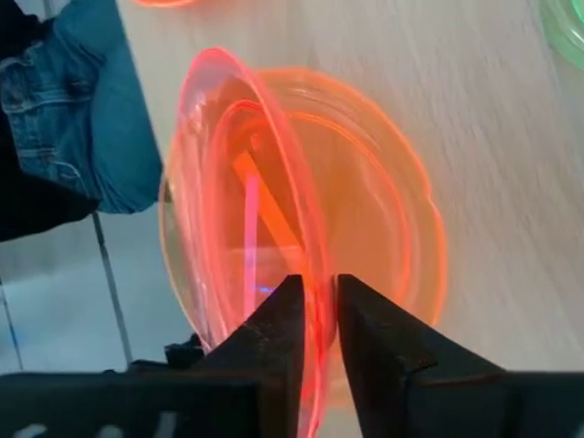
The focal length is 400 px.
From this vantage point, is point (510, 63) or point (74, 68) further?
point (74, 68)

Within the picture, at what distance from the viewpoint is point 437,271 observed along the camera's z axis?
146 millimetres

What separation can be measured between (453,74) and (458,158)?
28 millimetres

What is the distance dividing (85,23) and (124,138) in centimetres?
17.7

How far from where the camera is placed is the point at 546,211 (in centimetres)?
12.6

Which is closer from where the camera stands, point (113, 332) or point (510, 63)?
point (510, 63)

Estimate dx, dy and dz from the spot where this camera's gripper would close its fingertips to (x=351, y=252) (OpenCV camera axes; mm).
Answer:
(15, -6, 53)

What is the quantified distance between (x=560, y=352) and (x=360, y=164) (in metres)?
0.093

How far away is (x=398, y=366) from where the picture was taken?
0.063 m

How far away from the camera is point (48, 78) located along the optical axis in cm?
58.1

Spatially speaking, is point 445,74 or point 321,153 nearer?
point 445,74

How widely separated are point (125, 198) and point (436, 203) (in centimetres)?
55.5

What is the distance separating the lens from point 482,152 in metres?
0.133

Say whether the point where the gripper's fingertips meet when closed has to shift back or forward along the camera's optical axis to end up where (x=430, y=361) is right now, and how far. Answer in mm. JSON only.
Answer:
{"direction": "back", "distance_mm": 49}

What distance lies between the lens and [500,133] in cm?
12.9

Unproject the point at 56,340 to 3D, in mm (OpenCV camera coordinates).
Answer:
(-1212, 623, 1999)

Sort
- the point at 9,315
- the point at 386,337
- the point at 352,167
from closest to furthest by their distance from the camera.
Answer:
the point at 386,337
the point at 352,167
the point at 9,315

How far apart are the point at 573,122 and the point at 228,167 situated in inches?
8.20

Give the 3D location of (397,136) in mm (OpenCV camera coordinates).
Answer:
(39, -30, 147)

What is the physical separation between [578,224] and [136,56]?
0.233 m

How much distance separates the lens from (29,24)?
66.7cm

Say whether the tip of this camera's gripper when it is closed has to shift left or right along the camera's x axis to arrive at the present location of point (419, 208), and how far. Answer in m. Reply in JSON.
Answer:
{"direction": "right", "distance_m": 0.037}

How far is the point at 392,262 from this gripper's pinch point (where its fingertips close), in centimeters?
5.1

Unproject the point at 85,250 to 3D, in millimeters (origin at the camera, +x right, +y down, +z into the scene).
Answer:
(-884, 133, 1676)

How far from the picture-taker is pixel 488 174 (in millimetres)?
133

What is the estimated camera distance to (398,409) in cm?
6.3

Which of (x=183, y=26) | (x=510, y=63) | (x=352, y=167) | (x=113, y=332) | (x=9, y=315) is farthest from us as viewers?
(x=9, y=315)
